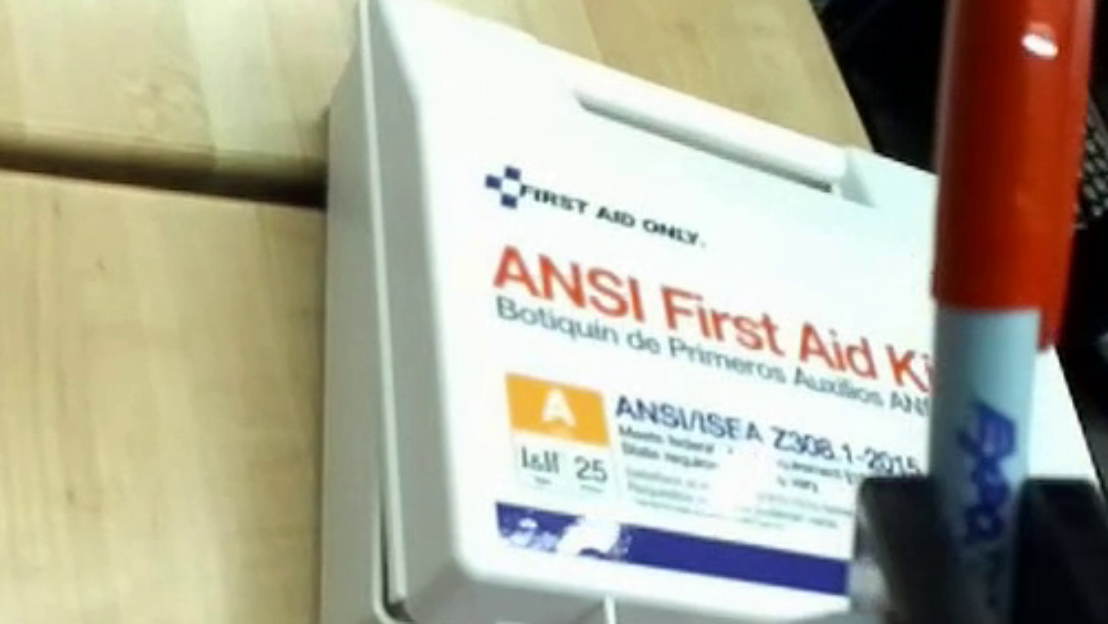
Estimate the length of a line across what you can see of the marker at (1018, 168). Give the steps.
Actual size ≈ 1.4 cm
Edge pixels: (936, 162), (1078, 173)
Size in the image = √((1078 − 936)² + (173 − 162)²) = 142 px
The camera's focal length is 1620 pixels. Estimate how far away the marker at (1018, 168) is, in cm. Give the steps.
Depth = focal length × actual size ÷ size in the image = 1620 × 1.4 ÷ 142 = 16.0 cm
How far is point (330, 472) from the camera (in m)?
0.412
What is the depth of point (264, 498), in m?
0.410
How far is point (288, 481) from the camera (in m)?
0.416
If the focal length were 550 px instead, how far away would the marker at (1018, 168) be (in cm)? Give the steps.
Depth = focal length × actual size ÷ size in the image = 550 × 1.4 ÷ 142 = 5.4 cm
